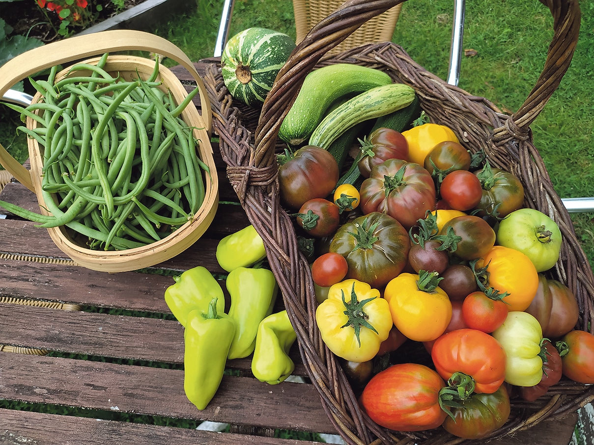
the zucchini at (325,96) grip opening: 5.5 centimetres
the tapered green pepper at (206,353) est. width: 4.6 centimetres
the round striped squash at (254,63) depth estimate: 73.1 centimetres
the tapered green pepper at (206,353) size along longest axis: 12.1 centimetres
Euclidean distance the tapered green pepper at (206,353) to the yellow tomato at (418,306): 23.1 centimetres
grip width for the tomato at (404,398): 7.3 centimetres
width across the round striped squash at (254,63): 11.5 centimetres
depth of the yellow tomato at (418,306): 47.2 centimetres
